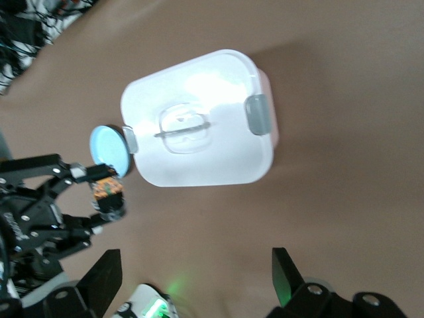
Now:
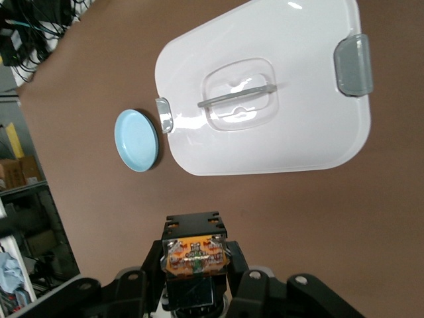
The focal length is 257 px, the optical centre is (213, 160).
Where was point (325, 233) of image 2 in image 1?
[262, 226]
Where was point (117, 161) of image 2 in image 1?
hidden
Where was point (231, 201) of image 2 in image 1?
[192, 202]
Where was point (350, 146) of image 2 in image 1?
[259, 168]
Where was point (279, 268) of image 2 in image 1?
[232, 255]
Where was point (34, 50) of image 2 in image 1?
[8, 66]
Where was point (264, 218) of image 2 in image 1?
[218, 215]
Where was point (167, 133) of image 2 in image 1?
[134, 153]
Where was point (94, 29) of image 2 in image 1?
[66, 53]
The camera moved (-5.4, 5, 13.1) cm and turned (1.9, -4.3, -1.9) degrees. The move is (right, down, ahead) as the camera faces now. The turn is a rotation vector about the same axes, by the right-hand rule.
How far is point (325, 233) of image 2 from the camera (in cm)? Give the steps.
Same point in image 1: (262, 226)
Lens distortion: small
Without the rotation = (262, 226) rotated by (-1.9, 4.3, 1.9) degrees = (280, 238)
Disparity in x = 280 - 325 = -45 px
Pixels from centre = 280 - 213 = 67 px
Depth = (focal length * move right - pixels from centre * move ahead) / disparity = (257 * (-5.4) - 67 * 13.1) / (-45) = (-1387.8 - 877.7) / (-45) = -2265.5 / (-45) = 50.3 cm
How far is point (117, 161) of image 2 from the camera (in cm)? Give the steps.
Same point in image 1: hidden, so can't triangulate
Depth by eye: about 86.0 cm
